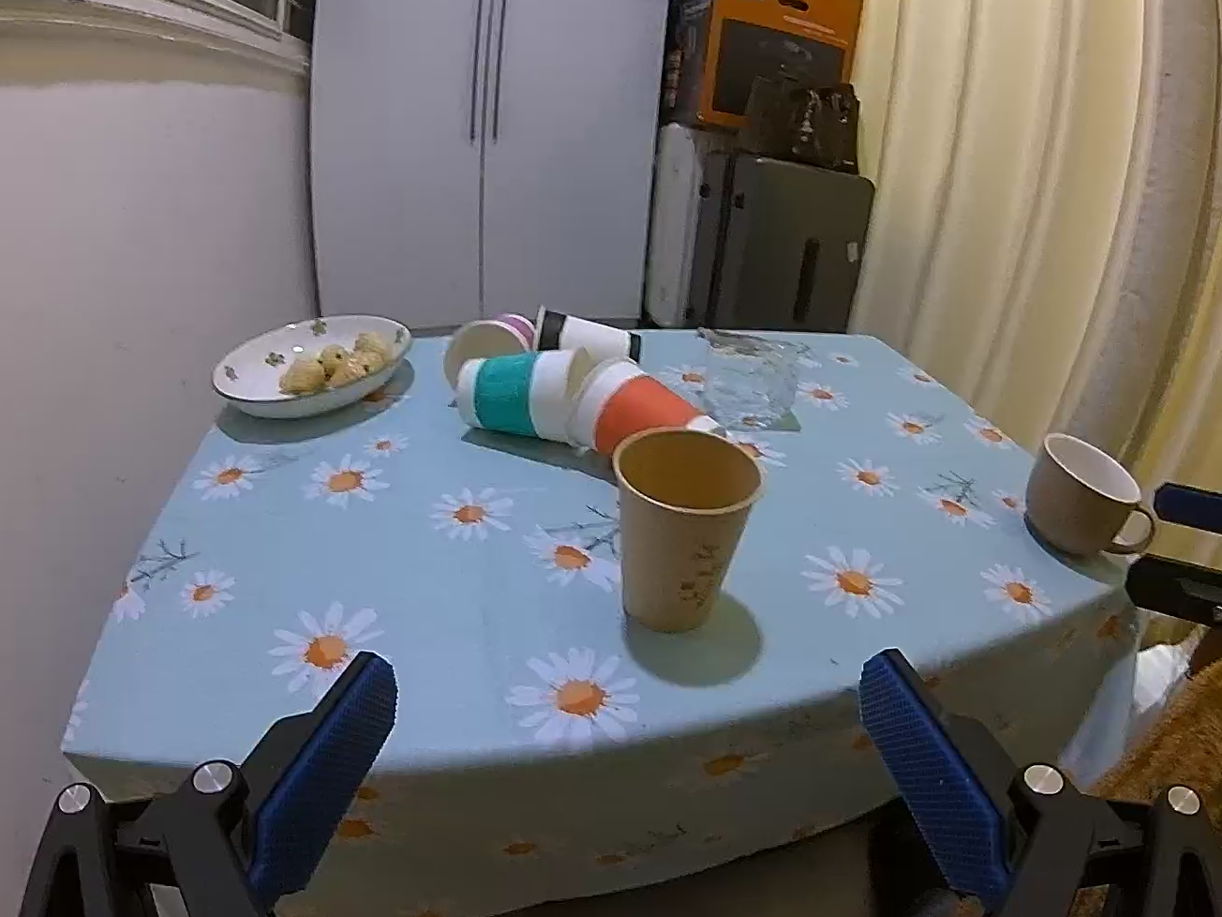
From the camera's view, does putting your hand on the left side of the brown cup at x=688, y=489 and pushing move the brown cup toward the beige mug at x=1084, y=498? Yes
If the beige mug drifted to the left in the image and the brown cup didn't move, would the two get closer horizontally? Yes
